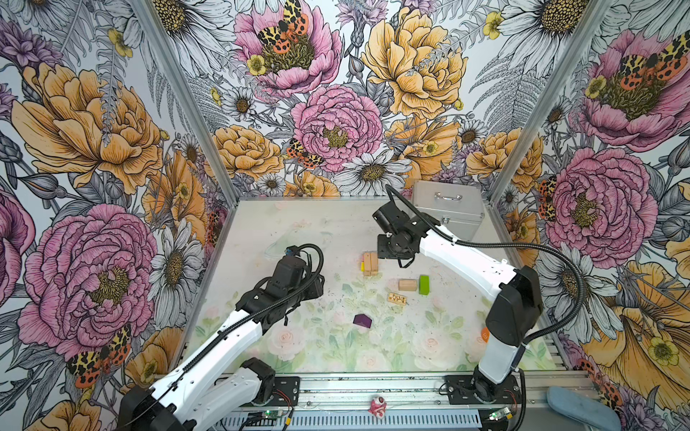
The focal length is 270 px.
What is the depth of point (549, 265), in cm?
93.6
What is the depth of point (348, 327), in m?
0.869
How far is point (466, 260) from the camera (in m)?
0.515
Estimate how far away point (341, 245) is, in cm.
107.7
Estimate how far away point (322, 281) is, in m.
0.796
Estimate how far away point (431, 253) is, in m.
0.581
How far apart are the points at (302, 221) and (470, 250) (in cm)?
76.6
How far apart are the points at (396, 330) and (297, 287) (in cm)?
40.1
